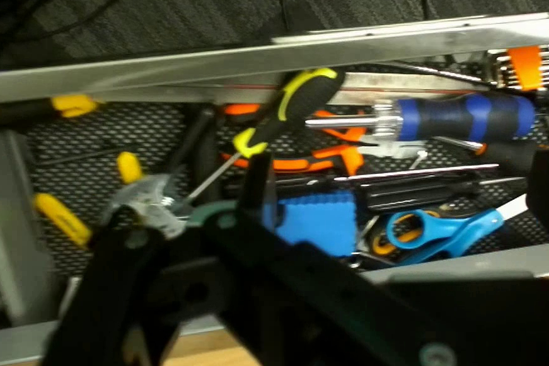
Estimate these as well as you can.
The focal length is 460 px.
- Quick one: depth of the handle near (490, 116), in cm?
- around 40.9 cm
- What does the handle near (490, 116) measure across, in cm?
- around 3.9 cm
- The handle near (490, 116) — how long is it, in cm?
- around 12.2 cm
